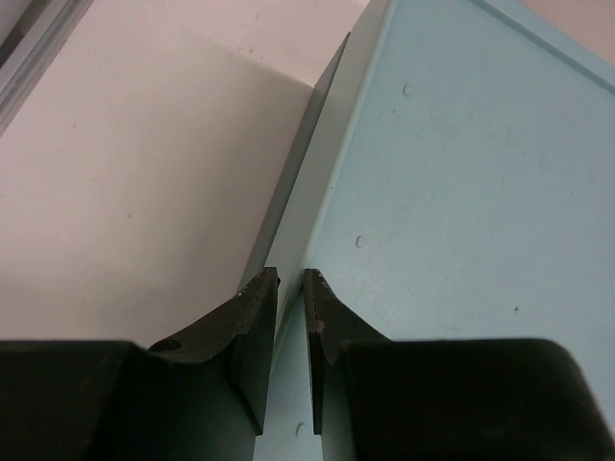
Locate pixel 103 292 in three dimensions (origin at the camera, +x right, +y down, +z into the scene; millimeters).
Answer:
(-153, 42, 277)

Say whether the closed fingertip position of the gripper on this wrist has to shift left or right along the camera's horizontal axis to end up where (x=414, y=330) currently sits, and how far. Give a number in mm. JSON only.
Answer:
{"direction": "right", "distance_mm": 53}

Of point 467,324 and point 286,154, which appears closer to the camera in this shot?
point 467,324

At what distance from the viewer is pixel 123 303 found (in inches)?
11.01

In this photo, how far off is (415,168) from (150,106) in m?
0.23

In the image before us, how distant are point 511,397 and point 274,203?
0.28 meters

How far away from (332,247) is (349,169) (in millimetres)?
36

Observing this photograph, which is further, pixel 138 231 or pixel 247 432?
pixel 138 231

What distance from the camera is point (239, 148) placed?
12.61 inches

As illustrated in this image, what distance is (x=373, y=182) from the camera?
170 mm

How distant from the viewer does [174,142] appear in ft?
1.00

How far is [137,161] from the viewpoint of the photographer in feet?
0.97

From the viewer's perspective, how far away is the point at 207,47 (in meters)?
0.32

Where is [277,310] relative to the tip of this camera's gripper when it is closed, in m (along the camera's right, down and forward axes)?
(-0.007, 0.014, 0.002)

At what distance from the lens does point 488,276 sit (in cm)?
18.4

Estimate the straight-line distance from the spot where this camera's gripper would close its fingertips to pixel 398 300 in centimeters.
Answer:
5.0

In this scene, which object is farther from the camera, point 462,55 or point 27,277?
point 27,277

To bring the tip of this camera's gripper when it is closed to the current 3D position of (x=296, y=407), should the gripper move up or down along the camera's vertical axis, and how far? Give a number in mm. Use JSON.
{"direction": "down", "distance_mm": 51}

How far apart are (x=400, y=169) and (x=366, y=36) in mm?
76

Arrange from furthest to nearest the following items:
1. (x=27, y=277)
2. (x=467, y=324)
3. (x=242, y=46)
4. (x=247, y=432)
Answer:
(x=242, y=46)
(x=27, y=277)
(x=467, y=324)
(x=247, y=432)

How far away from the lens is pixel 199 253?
0.30 m

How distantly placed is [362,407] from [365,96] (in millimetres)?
158

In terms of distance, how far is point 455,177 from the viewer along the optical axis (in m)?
0.18

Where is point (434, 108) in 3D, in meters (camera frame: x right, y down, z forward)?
(0.062, -0.063, 0.185)

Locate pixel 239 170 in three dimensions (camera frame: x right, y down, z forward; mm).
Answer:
(-59, -55, 318)

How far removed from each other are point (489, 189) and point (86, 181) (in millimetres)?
277

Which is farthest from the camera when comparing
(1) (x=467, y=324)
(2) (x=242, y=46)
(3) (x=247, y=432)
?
(2) (x=242, y=46)
